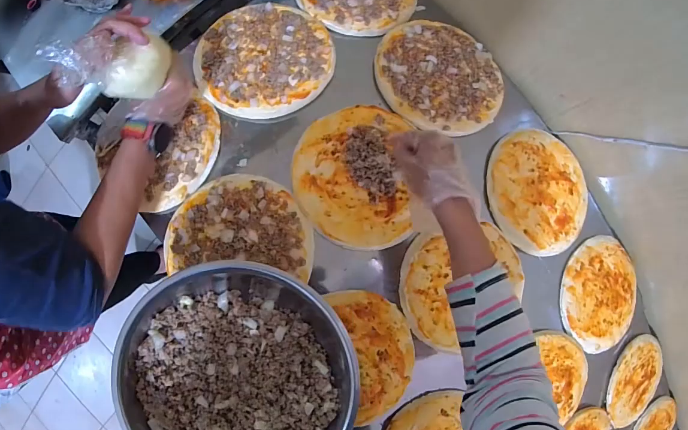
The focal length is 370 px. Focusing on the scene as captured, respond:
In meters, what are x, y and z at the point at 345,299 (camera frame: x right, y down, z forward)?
(0.002, 0.110, 0.475)

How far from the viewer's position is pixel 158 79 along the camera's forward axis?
1.105ft

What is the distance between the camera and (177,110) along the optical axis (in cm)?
40.4

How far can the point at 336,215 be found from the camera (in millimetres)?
492

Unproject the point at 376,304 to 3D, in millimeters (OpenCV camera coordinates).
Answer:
(44, 119, 485)

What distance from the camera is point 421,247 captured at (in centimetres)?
50.7

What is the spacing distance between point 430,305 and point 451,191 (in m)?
0.198

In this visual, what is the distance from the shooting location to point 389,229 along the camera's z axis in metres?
0.498

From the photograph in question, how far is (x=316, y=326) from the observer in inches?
16.31

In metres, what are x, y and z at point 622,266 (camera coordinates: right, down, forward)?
(0.510, 0.066, 0.527)

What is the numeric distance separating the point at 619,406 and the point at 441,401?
440 millimetres

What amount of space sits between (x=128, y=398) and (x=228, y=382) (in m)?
0.123

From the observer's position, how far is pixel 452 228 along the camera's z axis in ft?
1.199

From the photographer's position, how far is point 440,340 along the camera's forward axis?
50.2cm

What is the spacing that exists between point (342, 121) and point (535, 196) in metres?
0.317

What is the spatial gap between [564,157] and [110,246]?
26.10 inches

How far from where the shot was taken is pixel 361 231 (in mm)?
492

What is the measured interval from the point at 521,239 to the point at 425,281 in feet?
0.571
